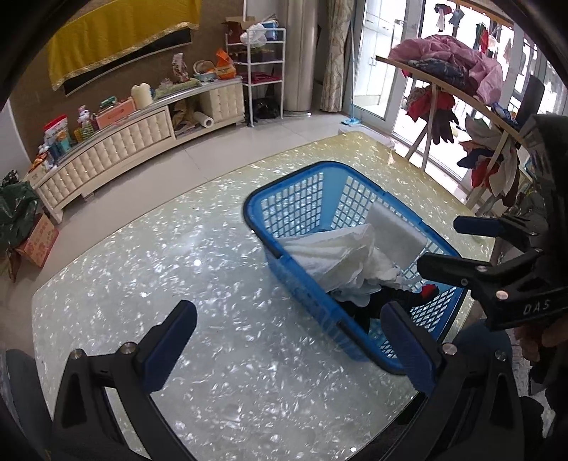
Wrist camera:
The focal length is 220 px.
Query: farther from camera: the surface at (299, 349) or the surface at (386, 320)?
Result: The surface at (299, 349).
Query: Estimate depth: the surface at (290, 96). Roughly is fine. Say it as you would aloud.
Result: One hundred fifty-seven centimetres.
Query: What's the range from the camera to the surface at (374, 112)? Roughly is fine. Say it as you would aloud.
Result: One hundred sixty-five centimetres.
Query: quick q: the surface at (299, 201) under 10 centimetres from the cam?
Result: Nope.
Query: how far away is the surface at (374, 112) from the surface at (315, 322)
Roughly is fine. Say it as you would aloud.
Result: Two hundred two centimetres.
Query: Depth reading at the surface at (349, 210)? Roughly is fine. Say it as you would aloud.
Result: Thirty-two centimetres.
